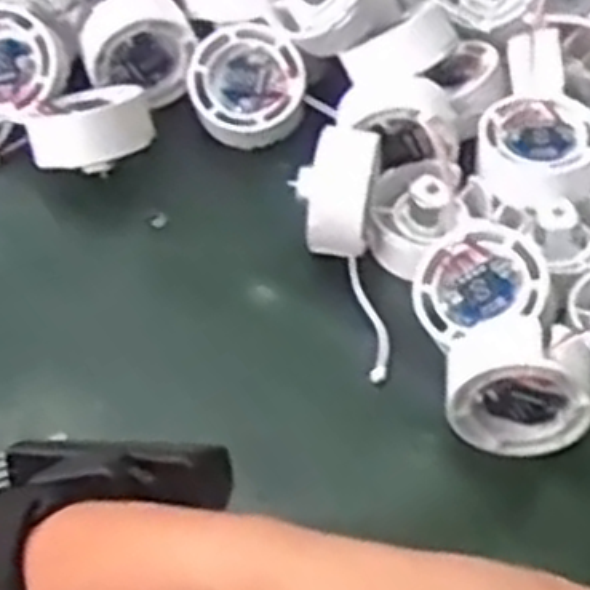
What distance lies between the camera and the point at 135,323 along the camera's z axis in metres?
0.500

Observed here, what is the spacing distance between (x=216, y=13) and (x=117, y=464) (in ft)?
0.957

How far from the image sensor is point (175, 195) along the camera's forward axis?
0.551m

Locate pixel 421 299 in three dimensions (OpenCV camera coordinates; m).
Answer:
(0.052, 0.002, 0.476)

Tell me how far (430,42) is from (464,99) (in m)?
0.031

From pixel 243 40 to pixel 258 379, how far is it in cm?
18.2

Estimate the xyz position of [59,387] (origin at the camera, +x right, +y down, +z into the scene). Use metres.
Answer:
(-0.096, 0.038, 0.486)

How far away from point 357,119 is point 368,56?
0.106 feet

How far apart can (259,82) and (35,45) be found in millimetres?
105

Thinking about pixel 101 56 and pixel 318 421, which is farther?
pixel 101 56

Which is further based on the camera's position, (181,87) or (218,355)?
(181,87)

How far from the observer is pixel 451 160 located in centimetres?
52.5

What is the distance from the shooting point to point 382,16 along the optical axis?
55.6 cm

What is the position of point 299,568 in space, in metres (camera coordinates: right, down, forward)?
(0.001, 0.070, 0.298)

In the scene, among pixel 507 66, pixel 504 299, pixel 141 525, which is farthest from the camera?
pixel 507 66

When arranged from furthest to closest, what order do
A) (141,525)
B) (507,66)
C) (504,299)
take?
(507,66) → (504,299) → (141,525)

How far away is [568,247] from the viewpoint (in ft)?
1.639

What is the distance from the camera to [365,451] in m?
0.458

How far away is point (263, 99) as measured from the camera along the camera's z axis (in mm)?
557

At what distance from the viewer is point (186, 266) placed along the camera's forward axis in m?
0.508

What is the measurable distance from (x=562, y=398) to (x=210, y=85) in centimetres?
24.0

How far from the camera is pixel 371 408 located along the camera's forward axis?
1.536 ft
